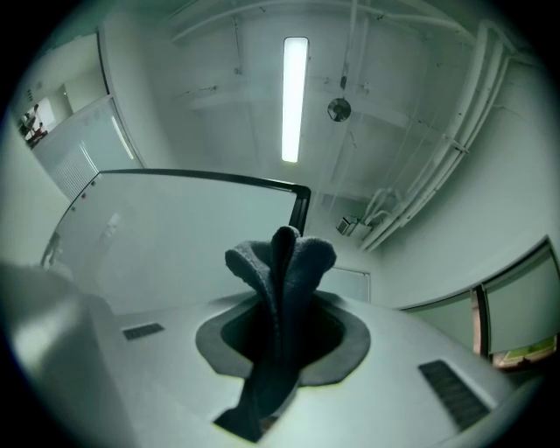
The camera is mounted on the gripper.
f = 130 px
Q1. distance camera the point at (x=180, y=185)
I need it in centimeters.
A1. Approximately 20.2 centimeters

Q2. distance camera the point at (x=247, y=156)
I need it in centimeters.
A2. Approximately 236.7 centimeters

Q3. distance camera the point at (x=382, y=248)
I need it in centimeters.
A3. Approximately 211.7 centimeters

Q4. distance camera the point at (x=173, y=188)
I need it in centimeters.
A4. Approximately 19.8 centimeters

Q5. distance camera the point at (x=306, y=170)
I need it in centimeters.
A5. Approximately 229.4 centimeters

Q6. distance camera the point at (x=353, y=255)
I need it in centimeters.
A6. Approximately 216.0 centimeters

